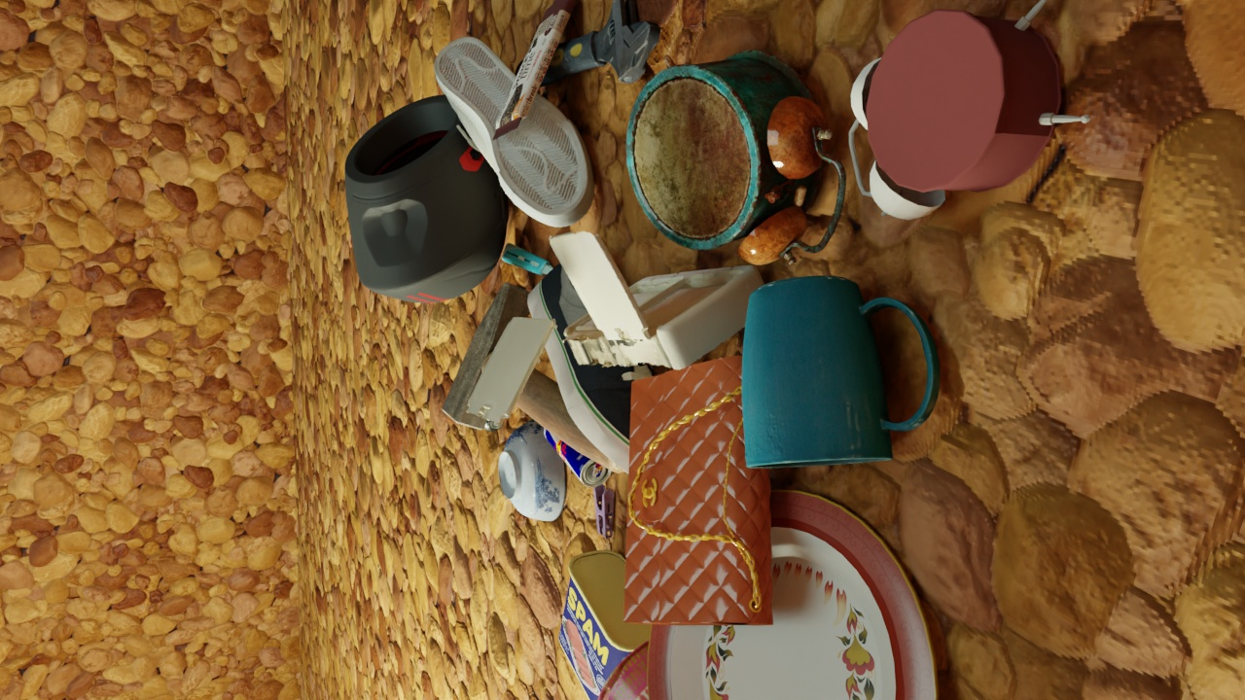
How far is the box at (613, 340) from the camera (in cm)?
60.3
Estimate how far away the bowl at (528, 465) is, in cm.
96.5
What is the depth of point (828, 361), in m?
0.465
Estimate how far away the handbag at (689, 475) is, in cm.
60.5
